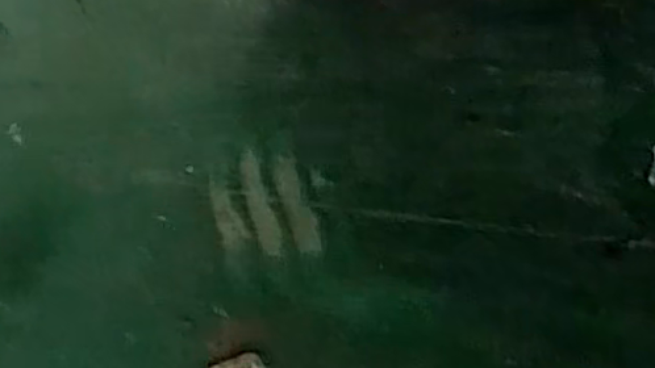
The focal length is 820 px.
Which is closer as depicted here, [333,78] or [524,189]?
[524,189]

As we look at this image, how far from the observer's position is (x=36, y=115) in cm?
88.2

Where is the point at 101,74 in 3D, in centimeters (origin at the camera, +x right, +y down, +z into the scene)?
(-26.8, -13.0, 94.4)

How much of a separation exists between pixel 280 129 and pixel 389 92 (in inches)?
5.06

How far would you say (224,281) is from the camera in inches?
27.95

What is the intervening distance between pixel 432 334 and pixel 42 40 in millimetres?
623

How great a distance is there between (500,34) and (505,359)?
44.0 cm

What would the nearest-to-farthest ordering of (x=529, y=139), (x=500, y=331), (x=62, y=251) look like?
1. (x=500, y=331)
2. (x=62, y=251)
3. (x=529, y=139)

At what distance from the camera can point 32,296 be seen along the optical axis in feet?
2.290

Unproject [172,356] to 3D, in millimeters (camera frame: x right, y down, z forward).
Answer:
(-124, 137, 656)

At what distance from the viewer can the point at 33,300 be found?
0.695 m

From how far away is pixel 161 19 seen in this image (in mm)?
1018

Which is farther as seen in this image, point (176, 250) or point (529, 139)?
point (529, 139)

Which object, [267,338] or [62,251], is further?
[62,251]

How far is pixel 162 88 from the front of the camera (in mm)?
917

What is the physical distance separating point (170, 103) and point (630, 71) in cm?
49.4

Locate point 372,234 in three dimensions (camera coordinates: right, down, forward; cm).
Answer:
(3.8, 4.4, 74.2)

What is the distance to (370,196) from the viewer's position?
2.534 ft

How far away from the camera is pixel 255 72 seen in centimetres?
92.6

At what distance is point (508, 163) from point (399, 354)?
23.8 centimetres

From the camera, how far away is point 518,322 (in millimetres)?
672

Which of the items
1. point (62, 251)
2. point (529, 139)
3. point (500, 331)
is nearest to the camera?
point (500, 331)

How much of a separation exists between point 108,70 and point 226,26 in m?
0.155
